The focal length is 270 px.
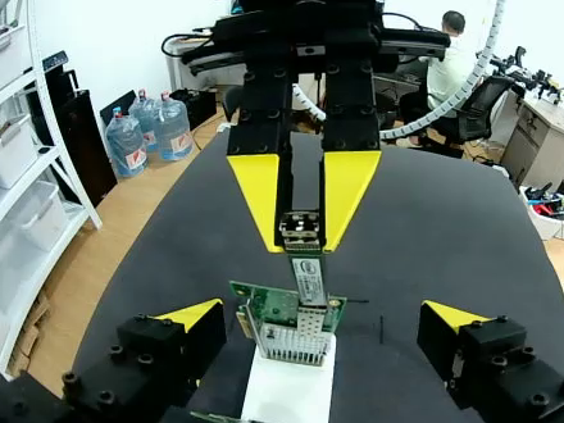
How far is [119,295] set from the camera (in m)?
0.292

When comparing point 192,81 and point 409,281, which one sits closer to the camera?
point 409,281

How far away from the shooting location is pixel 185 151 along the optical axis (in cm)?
187.9

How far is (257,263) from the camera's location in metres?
0.334

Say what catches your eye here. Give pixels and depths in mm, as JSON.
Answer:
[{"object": "network port", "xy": [312, 309], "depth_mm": 144}, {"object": "network card", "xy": [280, 335], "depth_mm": 178}, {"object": "optical module", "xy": [300, 232], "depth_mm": 106}]

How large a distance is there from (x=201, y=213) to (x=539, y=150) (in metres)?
1.917

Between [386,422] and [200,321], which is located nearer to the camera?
[200,321]

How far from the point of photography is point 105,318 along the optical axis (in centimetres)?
26.6

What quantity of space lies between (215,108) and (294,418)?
279.9cm

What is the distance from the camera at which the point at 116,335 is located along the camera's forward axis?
253mm

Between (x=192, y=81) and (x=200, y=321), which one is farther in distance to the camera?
(x=192, y=81)

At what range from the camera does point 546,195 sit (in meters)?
1.164

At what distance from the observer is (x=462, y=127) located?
53.81 inches

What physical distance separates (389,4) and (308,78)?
1588 millimetres

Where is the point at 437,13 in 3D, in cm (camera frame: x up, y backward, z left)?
(201.4, -182.1, -147.8)

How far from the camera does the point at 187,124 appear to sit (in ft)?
5.925

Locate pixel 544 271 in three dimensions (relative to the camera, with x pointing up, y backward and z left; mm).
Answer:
(-106, -279, -427)

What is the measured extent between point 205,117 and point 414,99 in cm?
183.3
